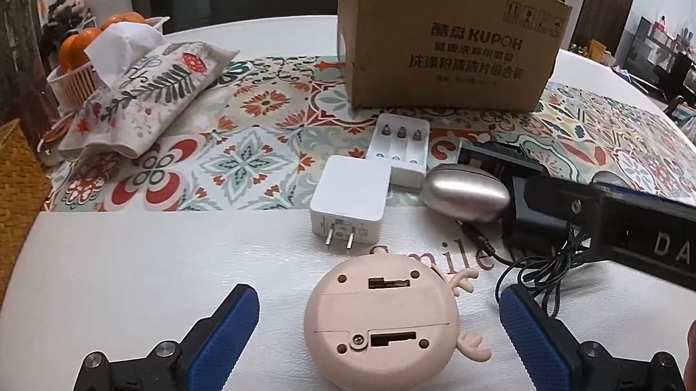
Planning a pinch grasp: is the white plug adapter seen at <351, 193> narrower than the 2.8 cm finger gap? no
What's the camera depth reading for the cardboard box? Use cm. ~23.4 cm
